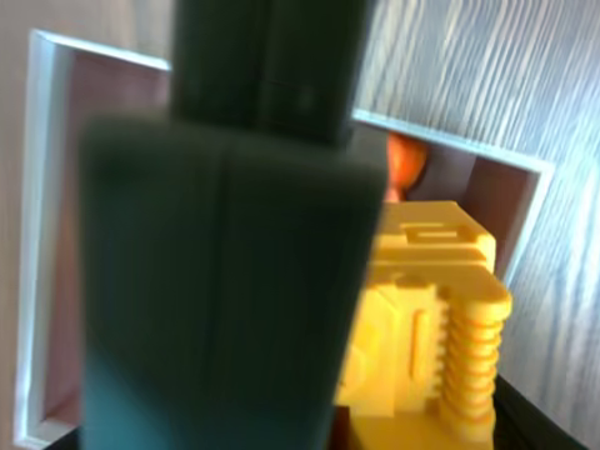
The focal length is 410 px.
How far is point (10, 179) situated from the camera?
0.889 ft

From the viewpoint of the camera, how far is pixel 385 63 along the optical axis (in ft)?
0.703

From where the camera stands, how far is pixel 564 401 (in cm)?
25.0

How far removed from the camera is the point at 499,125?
213 mm

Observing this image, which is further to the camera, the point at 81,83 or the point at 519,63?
the point at 81,83

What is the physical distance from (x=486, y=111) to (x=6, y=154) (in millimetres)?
290

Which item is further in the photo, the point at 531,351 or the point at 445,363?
the point at 531,351

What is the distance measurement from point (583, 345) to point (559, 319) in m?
0.024

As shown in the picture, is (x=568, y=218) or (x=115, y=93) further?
(x=115, y=93)

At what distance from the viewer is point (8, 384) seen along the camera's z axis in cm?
32.0

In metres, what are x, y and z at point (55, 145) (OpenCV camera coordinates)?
(-0.150, -0.049, 0.260)

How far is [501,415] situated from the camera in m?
0.062

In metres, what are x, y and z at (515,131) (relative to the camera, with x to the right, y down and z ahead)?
(0.117, -0.051, 0.213)

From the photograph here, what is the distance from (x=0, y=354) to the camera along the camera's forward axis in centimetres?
31.3

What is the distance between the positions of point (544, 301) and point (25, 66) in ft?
1.114

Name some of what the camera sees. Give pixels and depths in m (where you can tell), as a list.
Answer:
- container (38,225): 0.277 m
- yellow block toy (428,311)

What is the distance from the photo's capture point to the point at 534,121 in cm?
21.0

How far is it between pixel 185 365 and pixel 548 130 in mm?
228
